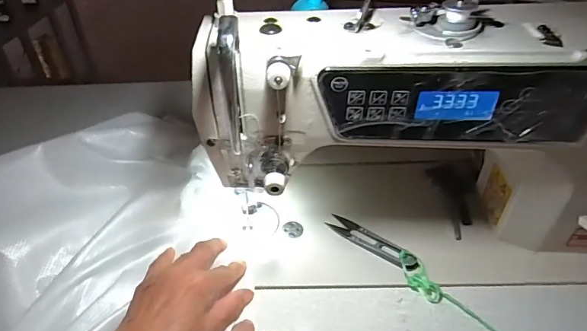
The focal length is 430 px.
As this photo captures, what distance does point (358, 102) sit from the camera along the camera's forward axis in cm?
32.0

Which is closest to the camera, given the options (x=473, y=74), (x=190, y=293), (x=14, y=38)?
(x=473, y=74)

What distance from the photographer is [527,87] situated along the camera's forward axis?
31.2cm

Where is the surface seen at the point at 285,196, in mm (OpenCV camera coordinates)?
(-10, 36, 486)

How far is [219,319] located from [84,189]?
198mm

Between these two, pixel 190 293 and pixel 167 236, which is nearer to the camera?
pixel 190 293

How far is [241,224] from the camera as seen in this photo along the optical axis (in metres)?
0.457

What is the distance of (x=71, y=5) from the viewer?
5.828 ft

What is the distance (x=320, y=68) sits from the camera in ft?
1.010

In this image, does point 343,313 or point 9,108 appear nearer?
point 343,313

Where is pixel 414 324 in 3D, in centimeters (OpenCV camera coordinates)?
(10.4, 13.8, 37.6)

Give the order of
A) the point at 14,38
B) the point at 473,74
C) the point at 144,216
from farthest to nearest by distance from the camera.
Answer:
the point at 14,38 → the point at 144,216 → the point at 473,74

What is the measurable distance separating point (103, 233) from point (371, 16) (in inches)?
12.28

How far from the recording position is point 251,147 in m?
0.356

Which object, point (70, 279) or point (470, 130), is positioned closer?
point (470, 130)

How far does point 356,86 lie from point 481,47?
0.090 metres

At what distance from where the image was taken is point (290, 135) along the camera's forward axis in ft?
1.144

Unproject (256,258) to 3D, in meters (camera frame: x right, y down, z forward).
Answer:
(-0.038, 0.095, 0.432)

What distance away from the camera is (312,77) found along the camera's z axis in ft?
1.022

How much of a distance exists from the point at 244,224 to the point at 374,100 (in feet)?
0.690

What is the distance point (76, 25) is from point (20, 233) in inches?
69.77

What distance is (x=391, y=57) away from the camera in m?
0.303

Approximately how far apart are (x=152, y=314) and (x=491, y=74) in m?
0.305
